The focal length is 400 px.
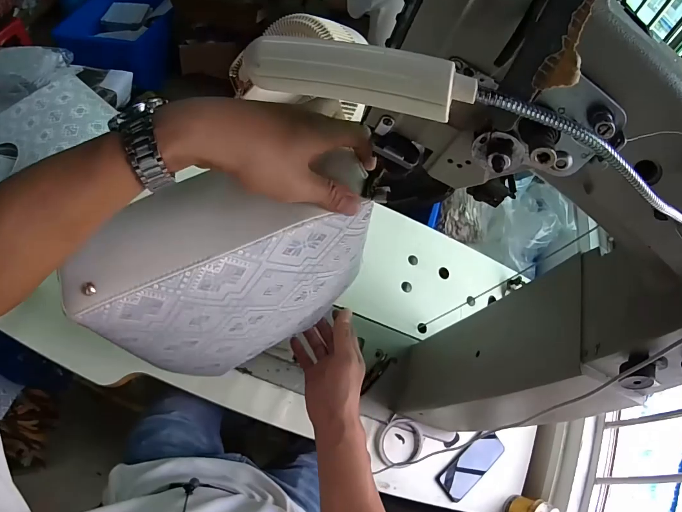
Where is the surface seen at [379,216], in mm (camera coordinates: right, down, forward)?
(86, -87, 876)

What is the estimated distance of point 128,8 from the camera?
1.613 meters

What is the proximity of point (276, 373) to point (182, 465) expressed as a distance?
0.234 metres

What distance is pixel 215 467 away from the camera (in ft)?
1.742

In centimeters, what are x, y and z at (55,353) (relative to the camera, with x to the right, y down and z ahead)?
(-86.0, 28.1, 95.0)

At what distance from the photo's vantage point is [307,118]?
0.258 meters

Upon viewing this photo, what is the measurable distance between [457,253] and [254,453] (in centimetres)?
85.7

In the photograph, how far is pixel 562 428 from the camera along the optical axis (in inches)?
28.71

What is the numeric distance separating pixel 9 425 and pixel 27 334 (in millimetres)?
341

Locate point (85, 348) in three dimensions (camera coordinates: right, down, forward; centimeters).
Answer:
(-77.5, 27.2, 100.7)

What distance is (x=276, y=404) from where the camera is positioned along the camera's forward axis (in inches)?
25.69

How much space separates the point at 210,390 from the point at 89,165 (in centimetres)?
54.2

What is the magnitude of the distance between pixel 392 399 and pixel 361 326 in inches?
6.13

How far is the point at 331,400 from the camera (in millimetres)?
445

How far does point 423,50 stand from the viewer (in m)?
0.167

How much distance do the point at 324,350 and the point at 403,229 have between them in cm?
41.4

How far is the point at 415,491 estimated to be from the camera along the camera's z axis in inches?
25.71

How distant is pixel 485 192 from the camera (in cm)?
30.5
